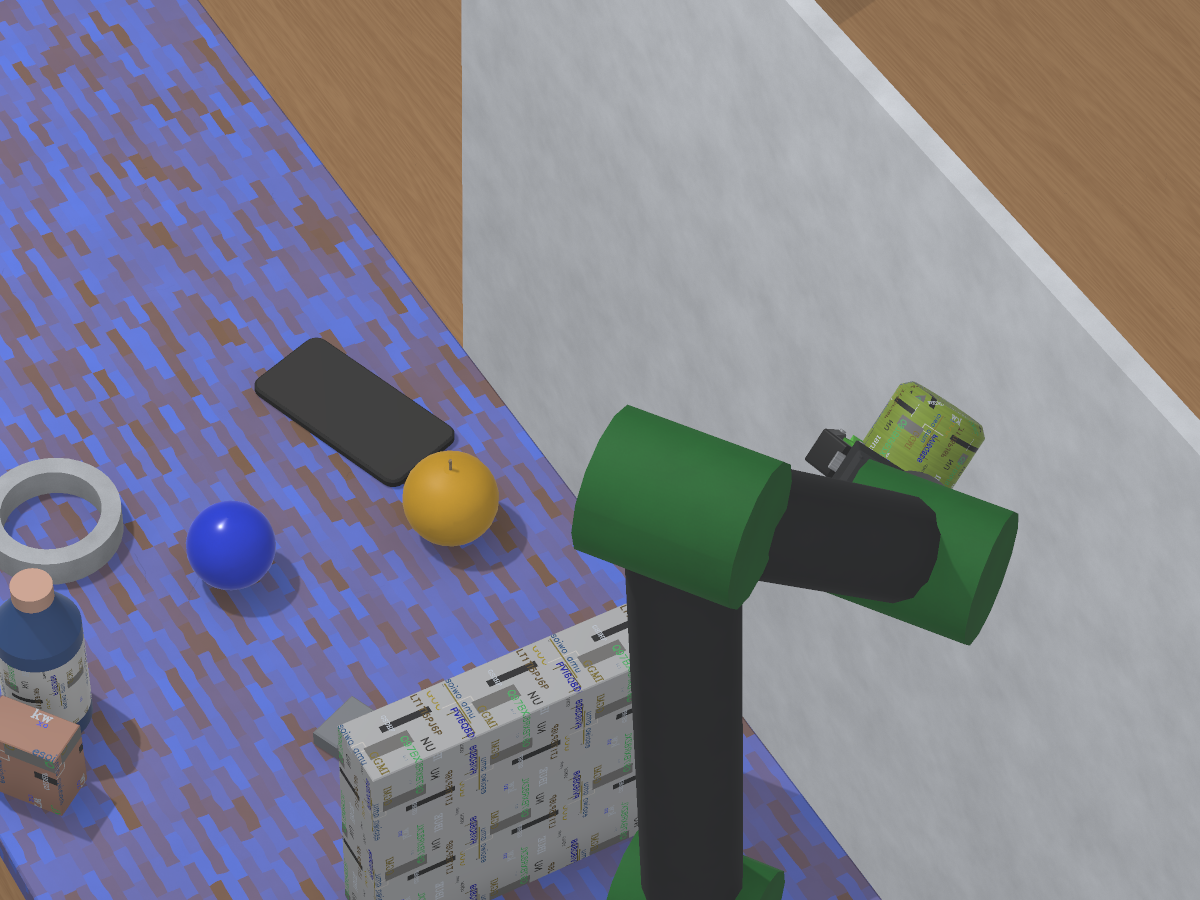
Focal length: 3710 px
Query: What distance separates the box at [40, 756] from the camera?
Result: 2.58 metres
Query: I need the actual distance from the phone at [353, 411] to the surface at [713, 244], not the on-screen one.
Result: 0.47 metres
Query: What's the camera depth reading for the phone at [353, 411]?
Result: 2.88 metres
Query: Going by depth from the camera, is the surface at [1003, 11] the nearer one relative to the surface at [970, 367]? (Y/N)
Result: N
